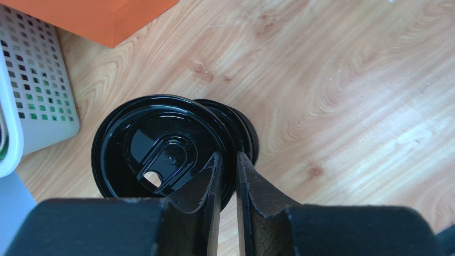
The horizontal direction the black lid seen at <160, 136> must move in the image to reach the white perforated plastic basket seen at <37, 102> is left.
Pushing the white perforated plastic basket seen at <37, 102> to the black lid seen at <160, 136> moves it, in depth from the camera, closer
